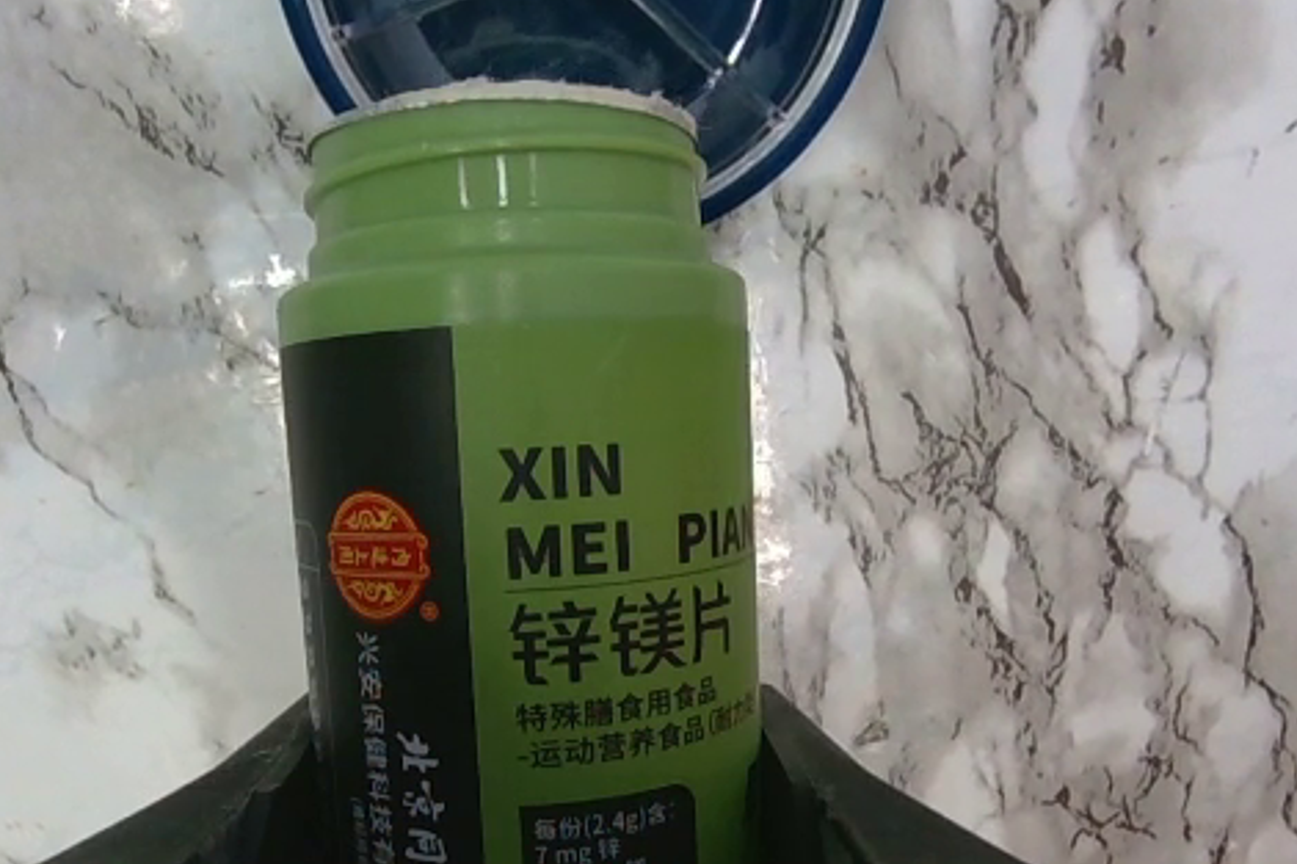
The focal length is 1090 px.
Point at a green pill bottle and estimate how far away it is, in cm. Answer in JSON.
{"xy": [514, 324], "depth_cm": 9.2}
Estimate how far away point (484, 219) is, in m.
0.095
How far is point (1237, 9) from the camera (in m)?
0.148
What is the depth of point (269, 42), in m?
0.146
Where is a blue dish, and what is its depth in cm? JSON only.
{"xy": [735, 1], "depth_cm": 13.6}
